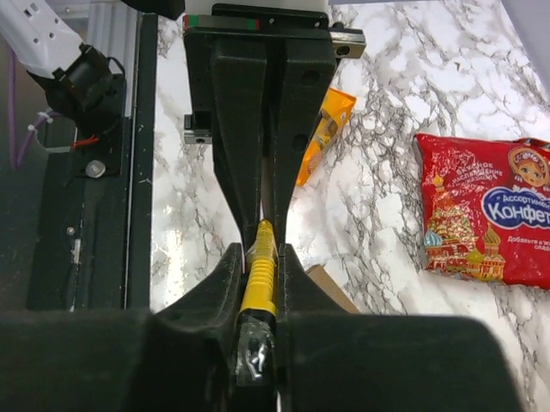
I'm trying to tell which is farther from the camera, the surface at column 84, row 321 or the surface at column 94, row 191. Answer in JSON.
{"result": "surface at column 94, row 191"}
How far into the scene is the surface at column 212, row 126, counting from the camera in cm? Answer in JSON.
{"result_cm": 18.2}
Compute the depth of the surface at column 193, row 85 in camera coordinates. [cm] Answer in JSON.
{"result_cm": 15.8}
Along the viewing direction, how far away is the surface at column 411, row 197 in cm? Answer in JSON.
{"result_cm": 52.3}
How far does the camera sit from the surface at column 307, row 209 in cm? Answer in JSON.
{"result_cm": 51.1}
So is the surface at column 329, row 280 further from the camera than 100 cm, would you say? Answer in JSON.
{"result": false}
